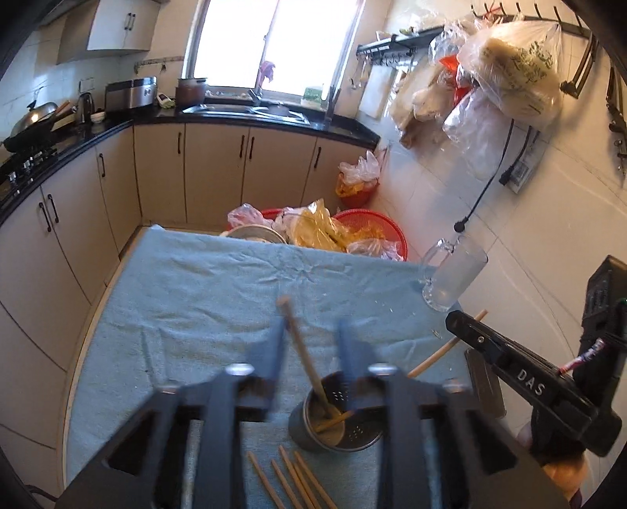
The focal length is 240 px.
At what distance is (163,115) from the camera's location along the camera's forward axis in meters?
0.97

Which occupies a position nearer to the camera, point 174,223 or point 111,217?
point 111,217

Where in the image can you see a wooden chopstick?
(301, 352)

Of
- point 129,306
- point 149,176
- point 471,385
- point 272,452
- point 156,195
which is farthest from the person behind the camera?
point 156,195

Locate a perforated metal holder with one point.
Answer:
(353, 435)

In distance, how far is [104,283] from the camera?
96.2cm

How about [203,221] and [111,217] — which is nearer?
[111,217]

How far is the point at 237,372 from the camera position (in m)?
0.08

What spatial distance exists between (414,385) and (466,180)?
755 mm

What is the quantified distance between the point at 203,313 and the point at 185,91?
1.56 meters

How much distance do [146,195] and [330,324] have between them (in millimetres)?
1502

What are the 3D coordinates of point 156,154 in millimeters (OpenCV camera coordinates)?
(-895, -619, 1084)

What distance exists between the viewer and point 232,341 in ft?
1.01

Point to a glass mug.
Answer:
[451,274]

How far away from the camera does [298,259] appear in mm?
465

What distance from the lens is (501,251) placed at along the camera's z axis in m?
0.48

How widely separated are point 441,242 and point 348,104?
4.998ft

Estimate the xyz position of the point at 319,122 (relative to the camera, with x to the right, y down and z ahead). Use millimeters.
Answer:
(49, -869, 1334)

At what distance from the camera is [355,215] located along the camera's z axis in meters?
0.92

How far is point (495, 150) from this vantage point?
1.485 feet
